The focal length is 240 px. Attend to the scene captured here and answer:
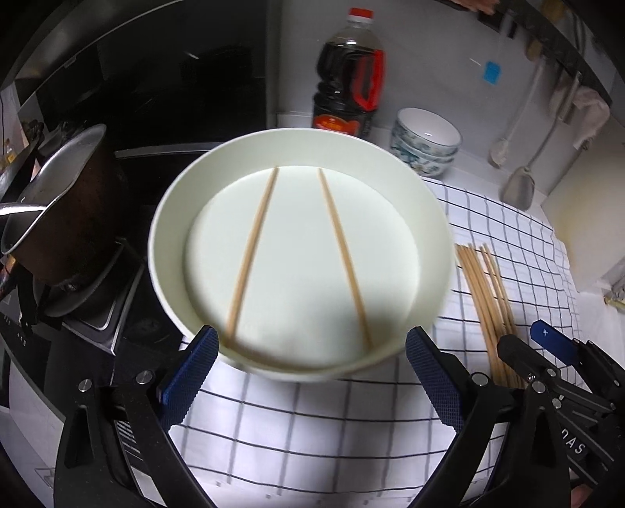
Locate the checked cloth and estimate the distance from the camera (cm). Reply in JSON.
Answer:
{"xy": [312, 422], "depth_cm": 18.0}

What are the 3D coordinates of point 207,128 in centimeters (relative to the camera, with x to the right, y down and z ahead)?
(-18.6, -23.5, 34.7)

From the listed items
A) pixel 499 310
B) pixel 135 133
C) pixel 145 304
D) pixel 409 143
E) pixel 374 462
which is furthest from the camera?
pixel 135 133

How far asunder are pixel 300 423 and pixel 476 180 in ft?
1.816

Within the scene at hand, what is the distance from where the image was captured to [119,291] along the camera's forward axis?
21.9cm

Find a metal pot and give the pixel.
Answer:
[58, 208]

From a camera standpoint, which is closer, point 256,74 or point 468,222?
point 256,74

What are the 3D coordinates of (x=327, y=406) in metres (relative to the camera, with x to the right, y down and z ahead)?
(0.014, 0.132, 0.190)

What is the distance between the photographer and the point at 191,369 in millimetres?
78

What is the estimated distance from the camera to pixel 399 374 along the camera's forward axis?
0.209 meters

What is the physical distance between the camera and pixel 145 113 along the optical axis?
11.98 inches

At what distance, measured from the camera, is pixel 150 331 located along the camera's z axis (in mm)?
207

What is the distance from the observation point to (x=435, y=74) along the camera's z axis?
281 millimetres

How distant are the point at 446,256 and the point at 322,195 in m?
0.165

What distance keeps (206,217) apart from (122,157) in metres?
0.364

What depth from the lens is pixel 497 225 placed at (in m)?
0.337

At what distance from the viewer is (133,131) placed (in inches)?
13.21

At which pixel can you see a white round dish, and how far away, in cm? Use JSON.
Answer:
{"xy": [172, 219], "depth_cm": 21.3}

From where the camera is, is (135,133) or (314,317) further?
(135,133)

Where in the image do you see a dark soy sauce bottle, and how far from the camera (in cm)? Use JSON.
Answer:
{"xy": [349, 78], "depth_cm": 25.3}

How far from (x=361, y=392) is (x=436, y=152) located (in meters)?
0.339
